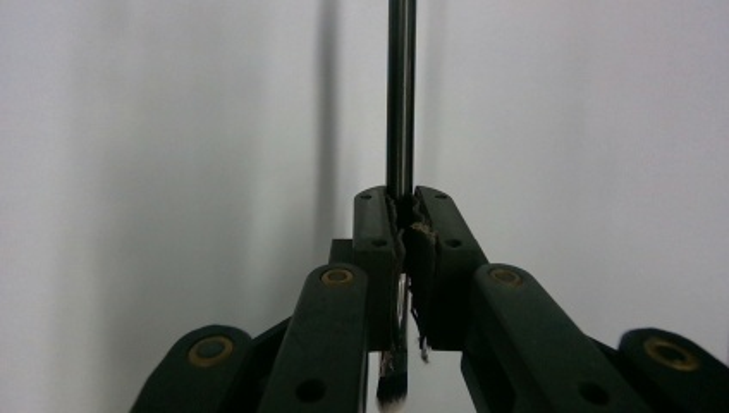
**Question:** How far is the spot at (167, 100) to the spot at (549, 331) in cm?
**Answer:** 15

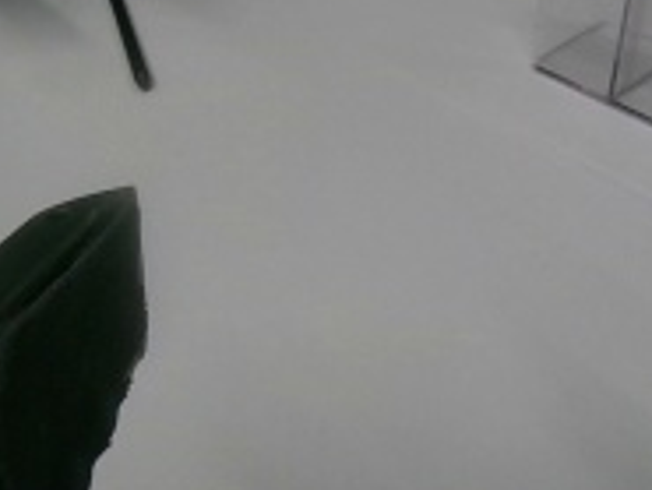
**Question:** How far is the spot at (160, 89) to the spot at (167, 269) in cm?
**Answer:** 11

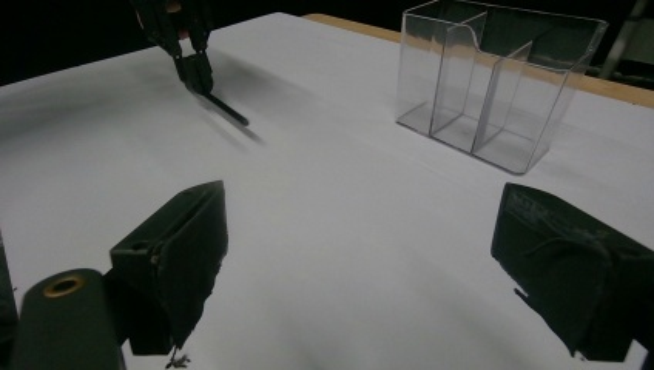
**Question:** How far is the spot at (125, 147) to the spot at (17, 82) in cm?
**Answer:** 31

